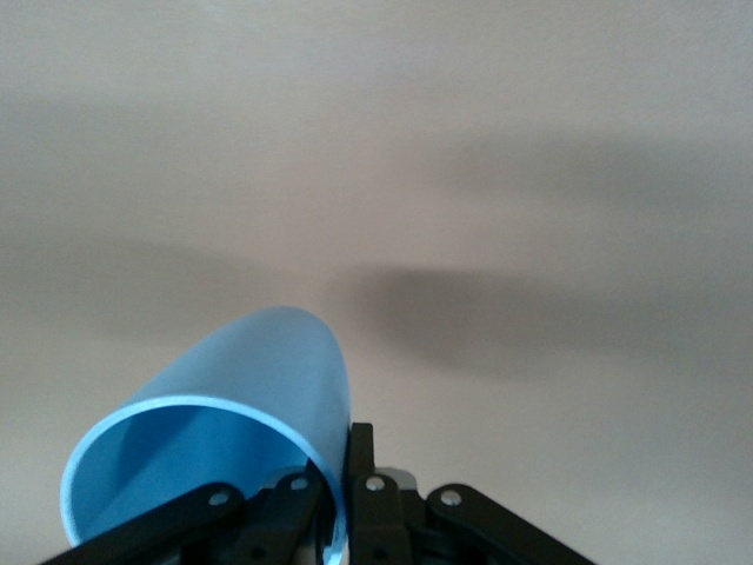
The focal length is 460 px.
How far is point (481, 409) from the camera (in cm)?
33.6
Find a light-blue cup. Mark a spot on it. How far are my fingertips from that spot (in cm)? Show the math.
Where the fingertips would meet: pixel (349, 450), depth ≈ 16.4 cm
Light-blue cup: pixel (252, 405), depth ≈ 11.9 cm
Forward = object depth - fingertip depth = 11.9 - 16.4 = -4.5 cm
Right of the fingertips ≈ -2.3 cm
Down from the fingertips ≈ -2.8 cm
Distance = sqrt(forward^2 + right^2 + down^2) = sqrt((-4.5)^2 + (-2.3)^2 + (-2.8)^2) = 5.8 cm
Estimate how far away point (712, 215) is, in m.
0.260
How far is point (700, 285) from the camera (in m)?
0.278
